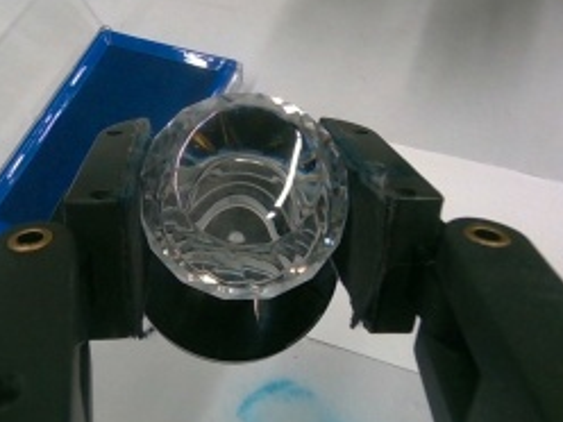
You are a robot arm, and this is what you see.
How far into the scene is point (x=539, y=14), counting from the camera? 29.9 centimetres
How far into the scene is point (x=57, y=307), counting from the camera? 6.0 centimetres
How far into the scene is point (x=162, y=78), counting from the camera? 25.3 centimetres
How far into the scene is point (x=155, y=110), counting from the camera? 24.3 centimetres
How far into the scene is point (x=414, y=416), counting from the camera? 19.8 centimetres
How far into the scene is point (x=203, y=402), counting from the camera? 19.6 centimetres
